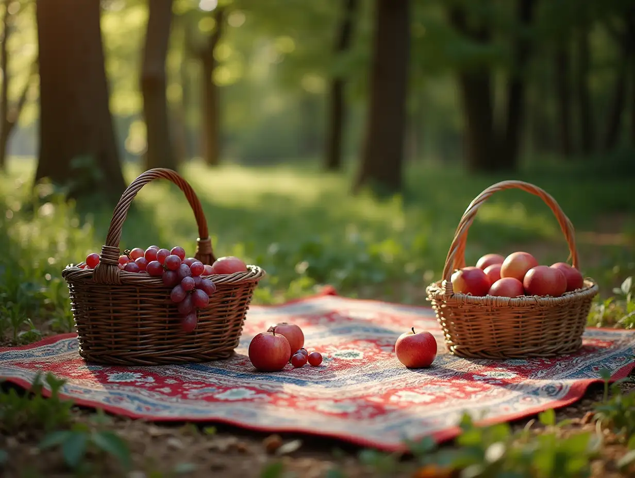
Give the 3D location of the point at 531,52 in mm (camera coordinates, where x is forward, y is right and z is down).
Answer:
(18172, 6032, -5275)

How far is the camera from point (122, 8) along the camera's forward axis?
56.6 feet

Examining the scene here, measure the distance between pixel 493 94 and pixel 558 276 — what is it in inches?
814

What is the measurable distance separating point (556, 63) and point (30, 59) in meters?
18.7

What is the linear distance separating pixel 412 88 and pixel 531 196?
6.68 m

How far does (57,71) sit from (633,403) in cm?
681

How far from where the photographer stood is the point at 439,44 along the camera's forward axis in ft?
51.0

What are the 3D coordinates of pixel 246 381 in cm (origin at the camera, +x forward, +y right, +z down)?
(316, -35, 70)

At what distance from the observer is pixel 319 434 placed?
2432 millimetres

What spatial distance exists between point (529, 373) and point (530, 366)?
14 cm

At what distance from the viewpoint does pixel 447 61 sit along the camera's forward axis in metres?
15.6

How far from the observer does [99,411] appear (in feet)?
8.23

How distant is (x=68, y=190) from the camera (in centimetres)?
720

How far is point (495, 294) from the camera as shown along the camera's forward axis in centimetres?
360

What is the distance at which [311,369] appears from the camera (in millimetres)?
3447

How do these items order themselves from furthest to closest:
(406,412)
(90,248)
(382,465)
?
1. (90,248)
2. (406,412)
3. (382,465)

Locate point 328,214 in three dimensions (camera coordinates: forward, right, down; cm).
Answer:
(991, 16, -38)

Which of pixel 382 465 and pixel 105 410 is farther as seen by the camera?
pixel 105 410

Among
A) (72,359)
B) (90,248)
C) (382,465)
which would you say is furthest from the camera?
(90,248)

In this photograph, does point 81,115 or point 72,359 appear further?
point 81,115

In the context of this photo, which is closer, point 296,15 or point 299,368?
point 299,368

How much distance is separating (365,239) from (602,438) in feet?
16.9

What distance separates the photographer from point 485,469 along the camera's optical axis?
1987mm
